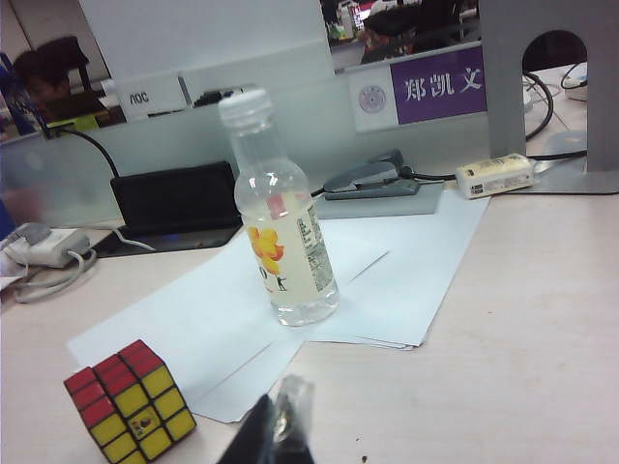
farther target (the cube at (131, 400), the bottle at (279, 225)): the bottle
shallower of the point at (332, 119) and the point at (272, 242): the point at (272, 242)
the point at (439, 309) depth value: 37.3 centimeters
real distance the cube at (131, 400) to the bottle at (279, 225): 16.0 centimeters
